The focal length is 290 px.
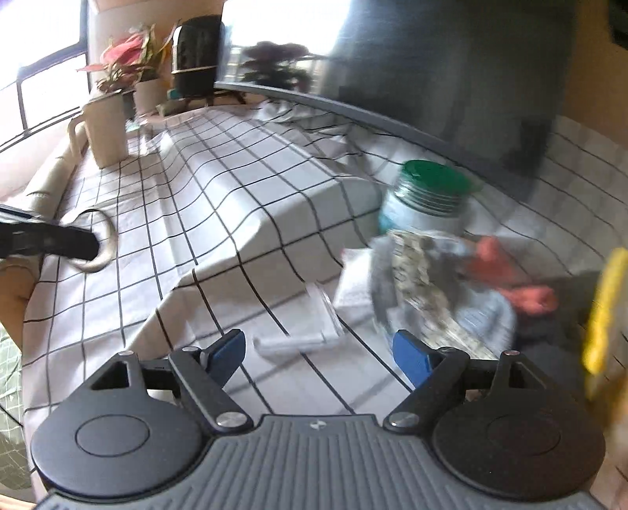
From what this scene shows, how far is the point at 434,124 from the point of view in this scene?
0.796 feet

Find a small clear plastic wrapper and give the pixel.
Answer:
[301, 341]

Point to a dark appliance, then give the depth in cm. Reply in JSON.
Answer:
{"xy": [196, 51], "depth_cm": 57.0}

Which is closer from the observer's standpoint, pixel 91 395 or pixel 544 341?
pixel 91 395

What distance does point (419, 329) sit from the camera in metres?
0.160

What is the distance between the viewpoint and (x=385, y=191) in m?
0.297

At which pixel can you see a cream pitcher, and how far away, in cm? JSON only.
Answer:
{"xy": [104, 129], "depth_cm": 38.8}

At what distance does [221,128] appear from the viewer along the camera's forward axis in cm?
45.6

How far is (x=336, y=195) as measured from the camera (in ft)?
0.899

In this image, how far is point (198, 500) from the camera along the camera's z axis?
33mm

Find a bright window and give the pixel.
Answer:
(47, 78)

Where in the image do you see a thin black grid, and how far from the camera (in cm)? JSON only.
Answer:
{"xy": [216, 247], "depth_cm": 25.5}

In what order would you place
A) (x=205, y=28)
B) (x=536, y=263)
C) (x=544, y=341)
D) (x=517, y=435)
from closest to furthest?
(x=517, y=435)
(x=544, y=341)
(x=536, y=263)
(x=205, y=28)

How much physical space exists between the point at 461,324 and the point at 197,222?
26.1 cm

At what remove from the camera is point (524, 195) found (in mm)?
188

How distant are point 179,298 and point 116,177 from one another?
0.345 m

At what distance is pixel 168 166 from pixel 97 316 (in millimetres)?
297

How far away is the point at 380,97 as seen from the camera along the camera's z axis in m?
0.286

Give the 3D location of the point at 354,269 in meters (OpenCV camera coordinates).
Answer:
(0.030, 0.001, 0.215)

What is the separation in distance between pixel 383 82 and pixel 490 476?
34.6 cm

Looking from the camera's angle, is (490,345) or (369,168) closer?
(490,345)

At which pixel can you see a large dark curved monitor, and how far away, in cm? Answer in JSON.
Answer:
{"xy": [451, 70], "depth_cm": 20.3}

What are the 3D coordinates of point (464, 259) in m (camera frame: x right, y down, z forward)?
(0.102, -0.006, 0.179)
